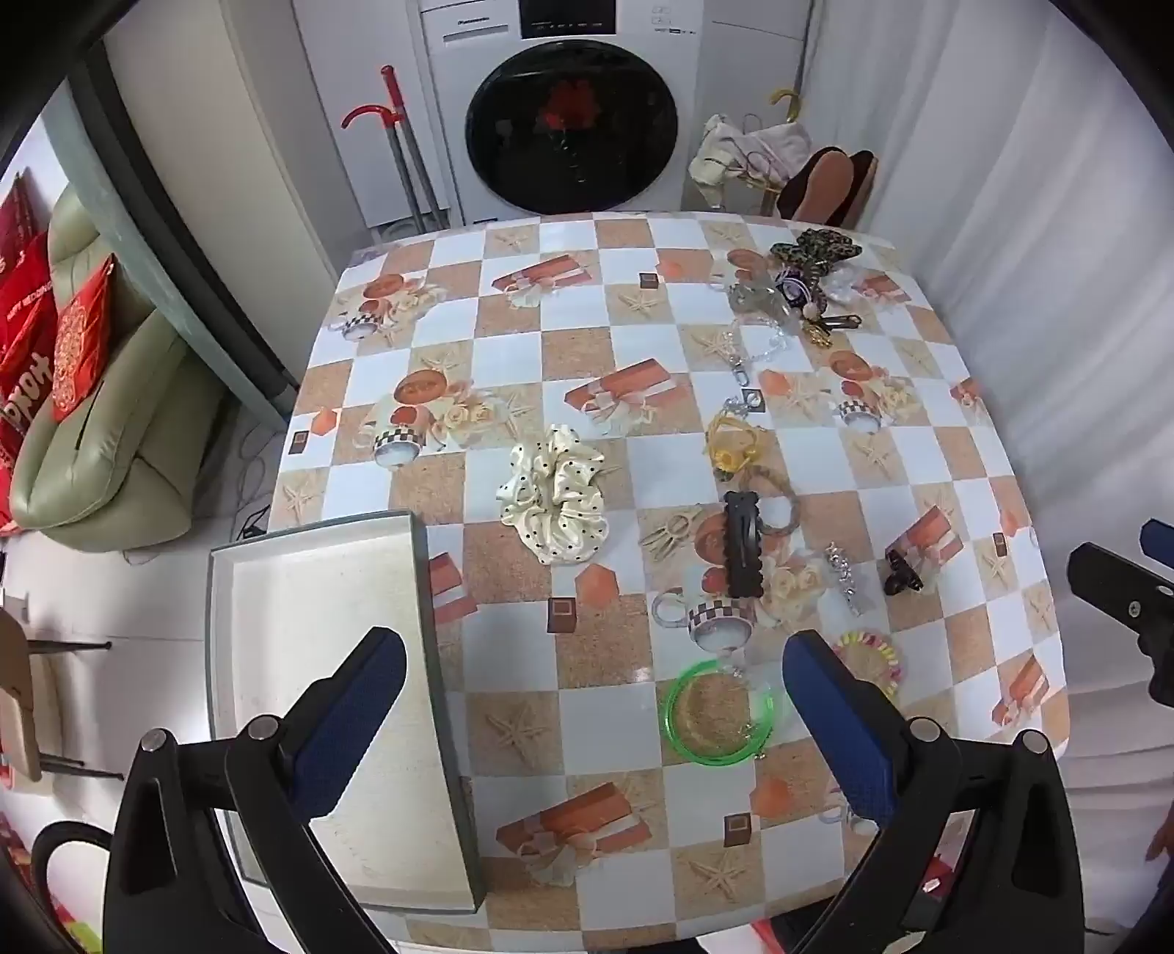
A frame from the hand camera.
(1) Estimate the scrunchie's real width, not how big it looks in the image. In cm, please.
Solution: 7.3
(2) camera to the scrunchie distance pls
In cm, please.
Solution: 32.1
